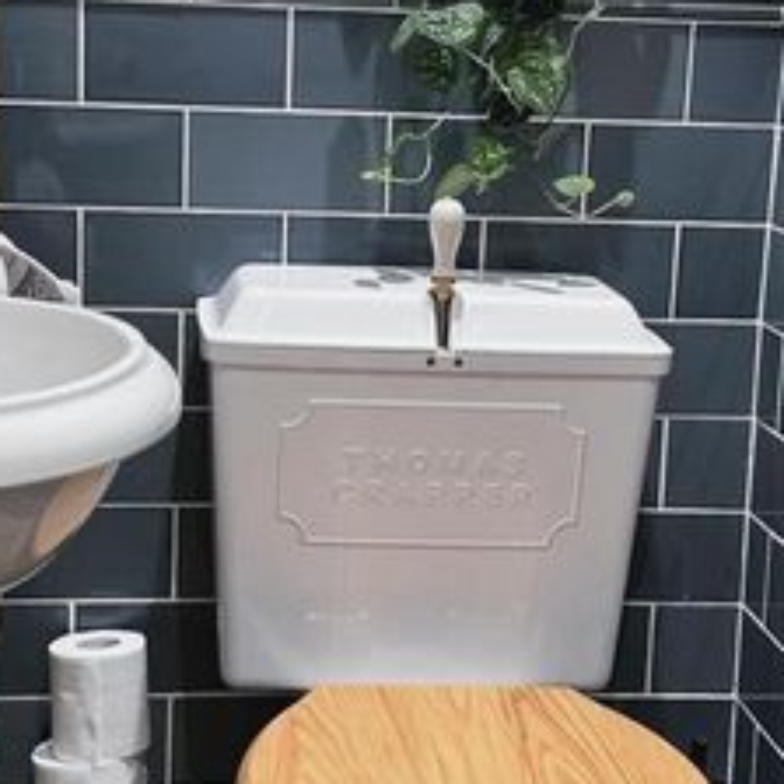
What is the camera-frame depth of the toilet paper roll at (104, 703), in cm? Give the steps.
Edge pixels: (99, 630), (99, 761)
Physical size across the view ≈ 14.2 cm
Size in pixels = 761 - 630 = 131 px
Focal length ≈ 1810 px
Distance from the camera = focal length · physical size / size in pixels = 1810 · 14.2 / 131 = 196.2 cm
